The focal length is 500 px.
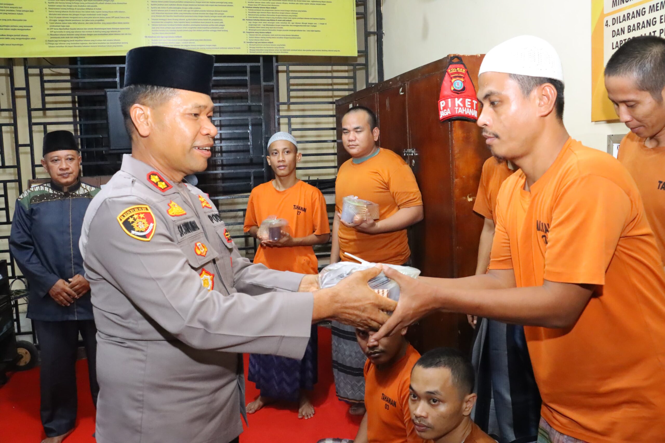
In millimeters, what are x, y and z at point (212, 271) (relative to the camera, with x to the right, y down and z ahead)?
(-370, 155, 1541)

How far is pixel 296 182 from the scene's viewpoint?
3746mm

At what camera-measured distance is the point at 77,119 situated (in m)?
4.80

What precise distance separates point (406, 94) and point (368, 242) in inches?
39.1

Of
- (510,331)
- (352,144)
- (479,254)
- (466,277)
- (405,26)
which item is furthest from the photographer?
(405,26)

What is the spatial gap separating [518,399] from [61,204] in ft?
9.58

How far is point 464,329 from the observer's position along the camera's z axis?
2.80 meters

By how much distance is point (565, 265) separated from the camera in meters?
1.17

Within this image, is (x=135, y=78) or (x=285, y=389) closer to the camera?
(x=135, y=78)

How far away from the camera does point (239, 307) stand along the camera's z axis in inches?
53.9

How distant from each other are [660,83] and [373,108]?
2.30 meters

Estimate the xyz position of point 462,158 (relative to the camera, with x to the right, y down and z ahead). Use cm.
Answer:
(72, -35, 278)

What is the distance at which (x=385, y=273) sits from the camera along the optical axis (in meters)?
1.51

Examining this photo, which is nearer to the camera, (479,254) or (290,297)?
(290,297)

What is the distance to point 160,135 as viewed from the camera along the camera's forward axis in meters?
1.52

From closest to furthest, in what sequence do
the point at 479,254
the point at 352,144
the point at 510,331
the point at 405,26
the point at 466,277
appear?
the point at 466,277, the point at 510,331, the point at 479,254, the point at 352,144, the point at 405,26

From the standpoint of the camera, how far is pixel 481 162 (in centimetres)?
280

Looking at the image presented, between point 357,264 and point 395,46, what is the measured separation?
11.7 feet

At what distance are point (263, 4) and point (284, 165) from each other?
6.13ft

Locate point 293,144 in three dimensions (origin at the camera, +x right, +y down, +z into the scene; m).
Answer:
(-0.29, -0.58, 3.71)

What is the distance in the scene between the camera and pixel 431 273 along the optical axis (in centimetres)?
309

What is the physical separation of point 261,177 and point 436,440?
366 centimetres

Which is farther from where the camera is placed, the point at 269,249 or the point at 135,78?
the point at 269,249
